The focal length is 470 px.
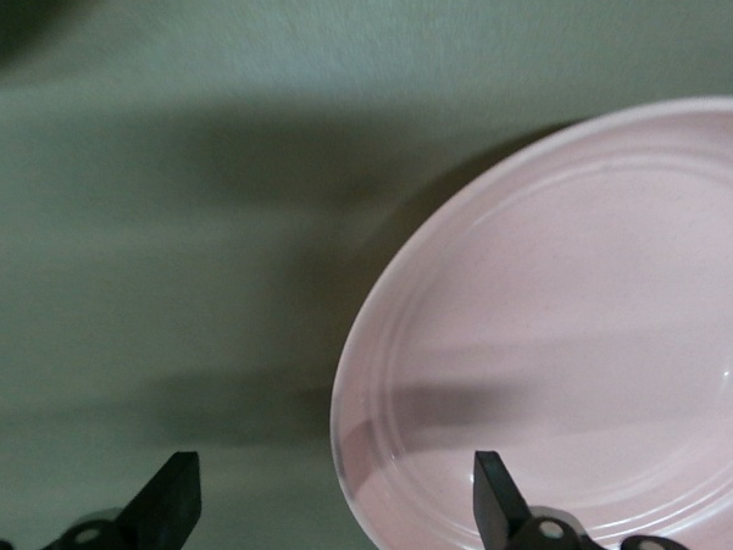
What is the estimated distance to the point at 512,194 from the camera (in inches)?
5.62

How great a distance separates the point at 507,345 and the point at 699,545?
0.403ft

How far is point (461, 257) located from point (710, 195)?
8.0cm

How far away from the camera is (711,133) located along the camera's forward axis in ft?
0.441

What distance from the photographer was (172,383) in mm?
166

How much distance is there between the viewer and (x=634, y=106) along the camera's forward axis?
14.0cm

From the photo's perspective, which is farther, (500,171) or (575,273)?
(575,273)

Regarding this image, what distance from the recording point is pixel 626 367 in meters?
0.171

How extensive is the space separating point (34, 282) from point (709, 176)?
0.701ft

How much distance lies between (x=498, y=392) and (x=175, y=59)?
0.149 metres

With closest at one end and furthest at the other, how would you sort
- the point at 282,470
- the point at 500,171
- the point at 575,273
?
the point at 500,171
the point at 575,273
the point at 282,470

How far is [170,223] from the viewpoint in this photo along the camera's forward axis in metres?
0.145

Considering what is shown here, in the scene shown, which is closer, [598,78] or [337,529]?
[598,78]

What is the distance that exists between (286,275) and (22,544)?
16.3 cm

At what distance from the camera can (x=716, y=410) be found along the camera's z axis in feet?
0.585

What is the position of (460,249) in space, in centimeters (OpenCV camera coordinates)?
(3.0, -0.8, 15.0)

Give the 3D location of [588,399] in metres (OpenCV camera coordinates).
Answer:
(0.083, 0.047, 0.175)

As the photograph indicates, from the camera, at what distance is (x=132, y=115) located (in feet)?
0.437

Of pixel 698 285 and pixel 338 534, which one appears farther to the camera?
pixel 338 534

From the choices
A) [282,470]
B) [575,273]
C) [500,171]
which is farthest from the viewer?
[282,470]

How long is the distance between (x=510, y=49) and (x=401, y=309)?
3.29 inches

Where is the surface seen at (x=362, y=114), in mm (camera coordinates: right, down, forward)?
(-1, -46, 136)

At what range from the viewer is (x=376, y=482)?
0.166m
